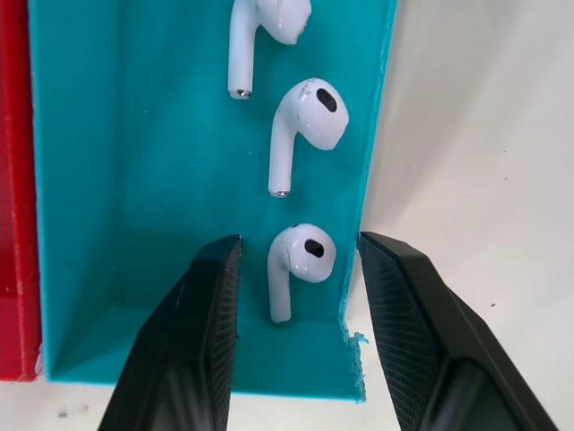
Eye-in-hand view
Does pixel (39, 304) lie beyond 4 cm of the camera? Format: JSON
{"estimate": true}
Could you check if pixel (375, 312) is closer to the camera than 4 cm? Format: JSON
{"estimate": false}
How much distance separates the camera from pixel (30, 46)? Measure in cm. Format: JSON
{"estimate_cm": 7.2}
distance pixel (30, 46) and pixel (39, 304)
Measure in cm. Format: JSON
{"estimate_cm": 5.9}
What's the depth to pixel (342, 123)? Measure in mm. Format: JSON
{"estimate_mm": 89}
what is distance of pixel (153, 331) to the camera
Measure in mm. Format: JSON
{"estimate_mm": 62}
